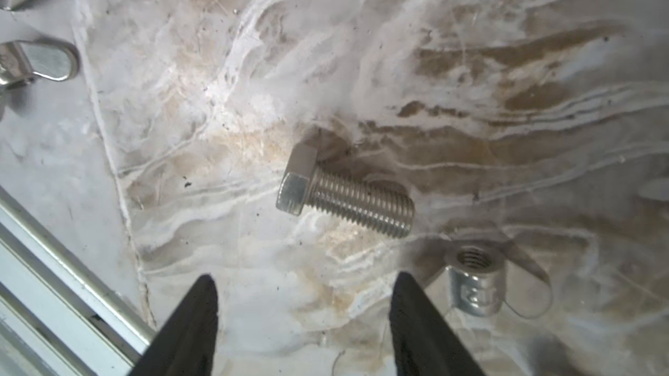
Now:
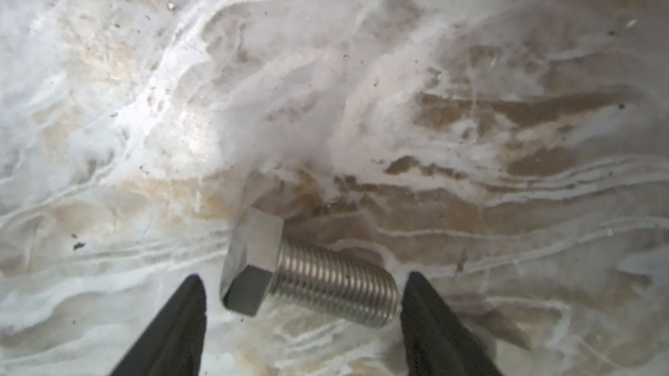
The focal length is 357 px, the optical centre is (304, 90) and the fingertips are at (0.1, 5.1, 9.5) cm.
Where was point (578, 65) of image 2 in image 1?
[554, 9]
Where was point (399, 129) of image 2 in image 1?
[405, 79]
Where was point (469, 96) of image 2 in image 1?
[459, 47]
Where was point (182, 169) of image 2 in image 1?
[249, 124]
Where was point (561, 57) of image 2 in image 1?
[535, 4]
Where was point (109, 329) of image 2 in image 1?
[209, 249]
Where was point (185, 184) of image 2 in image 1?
[253, 136]
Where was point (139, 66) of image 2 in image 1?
[218, 54]
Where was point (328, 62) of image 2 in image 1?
[343, 35]
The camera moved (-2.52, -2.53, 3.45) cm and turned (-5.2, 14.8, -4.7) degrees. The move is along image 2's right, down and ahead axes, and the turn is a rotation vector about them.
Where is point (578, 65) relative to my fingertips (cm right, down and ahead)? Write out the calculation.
Same point in image 1: (554, 9)
Lens distortion: small
Corrected for the turn = (554, 9) rotated by (5.2, -14.8, 4.7) degrees = (445, 2)
Shift in x = 445 − 578 = -133 px
Pixels from centre = 445 − 304 = 141 px
Depth = (focal length × move right − pixels from centre × move ahead) ÷ shift = (357 × (-2.52) − 141 × 3.45) ÷ (-133) = (-899.64 − 486.45) ÷ (-133) = -1386.09 ÷ (-133) = 10.4 cm
Right of the camera = (x − centre x) × depth ÷ focal length = (578 − 304) × 10.4 ÷ 357 = 8.0 cm
Down from the camera = (y − centre y) × depth ÷ focal length = (65 − 90) × 10.4 ÷ 357 = -0.7 cm
From the fingertips = (right, down, depth) − fingertips = (8.0, -0.7, 10.4) − (0.1, 5.1, 9.5) = (7.9, -5.8, 0.9) cm
Is that point where the fingertips would close? no
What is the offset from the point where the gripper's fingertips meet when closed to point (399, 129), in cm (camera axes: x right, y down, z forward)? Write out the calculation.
Same point in image 1: (405, 79)
Lens distortion: small
Corrected for the turn = (405, 79) rotated by (5.2, -14.8, 4.7) degrees = (312, 52)
Shift in x = 312 − 399 = -87 px
Pixels from centre = 312 − 304 = 8 px
Depth = (focal length × move right − pixels from centre × move ahead) ÷ shift = (357 × (-2.52) − 8 × 3.45) ÷ (-87) = (-899.64 − 27.6) ÷ (-87) = -927.24 ÷ (-87) = 10.7 cm
Right of the camera = (x − centre x) × depth ÷ focal length = (399 − 304) × 10.7 ÷ 357 = 2.8 cm
Down from the camera = (y − centre y) × depth ÷ focal length = (129 − 90) × 10.7 ÷ 357 = 1.2 cm
From the fingertips = (right, down, depth) − fingertips = (2.8, 1.2, 10.7) − (0.1, 5.1, 9.5) = (2.7, -3.9, 1.2) cm
Is that point where the fingertips would close? no
